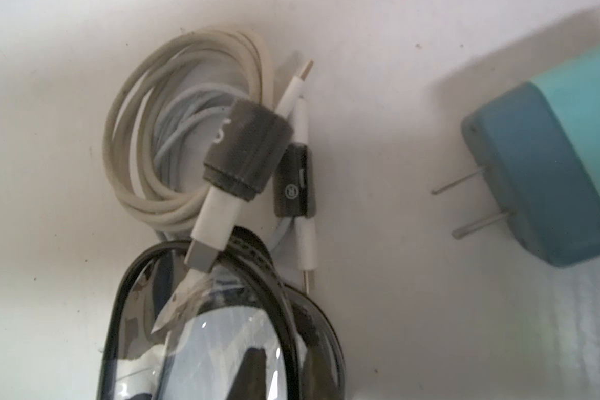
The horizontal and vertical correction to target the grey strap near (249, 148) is 0.010 m left and 0.051 m up.
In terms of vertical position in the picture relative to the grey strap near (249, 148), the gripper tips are further down.
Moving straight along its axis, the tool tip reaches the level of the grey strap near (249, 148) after 0.024 m.
